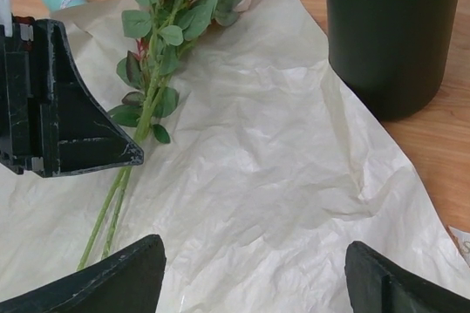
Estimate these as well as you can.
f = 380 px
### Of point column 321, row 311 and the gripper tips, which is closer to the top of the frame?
The gripper tips.

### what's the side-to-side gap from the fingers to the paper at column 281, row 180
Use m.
Right: 0.017 metres.

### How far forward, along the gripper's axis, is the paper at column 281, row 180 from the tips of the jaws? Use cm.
~14.2 centimetres.

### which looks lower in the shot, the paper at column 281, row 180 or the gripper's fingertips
The gripper's fingertips.

